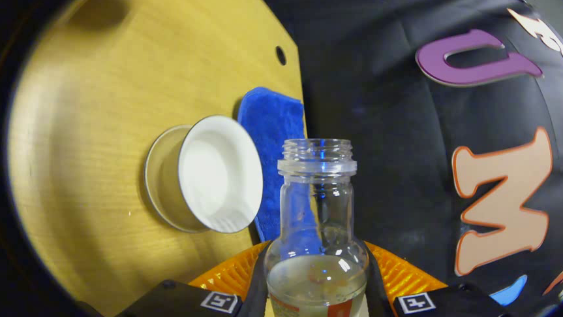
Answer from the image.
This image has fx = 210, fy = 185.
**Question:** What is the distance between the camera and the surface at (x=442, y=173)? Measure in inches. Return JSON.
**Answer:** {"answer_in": 13.7}

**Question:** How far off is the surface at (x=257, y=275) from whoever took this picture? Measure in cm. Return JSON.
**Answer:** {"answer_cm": 9.7}

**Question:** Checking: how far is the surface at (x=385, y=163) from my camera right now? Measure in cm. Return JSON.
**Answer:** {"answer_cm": 42.5}

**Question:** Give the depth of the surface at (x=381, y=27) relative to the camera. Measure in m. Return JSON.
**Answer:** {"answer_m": 0.385}

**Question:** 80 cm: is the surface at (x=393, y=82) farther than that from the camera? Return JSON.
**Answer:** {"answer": false}

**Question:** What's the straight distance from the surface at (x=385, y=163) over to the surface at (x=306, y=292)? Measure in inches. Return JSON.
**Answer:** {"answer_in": 16.2}

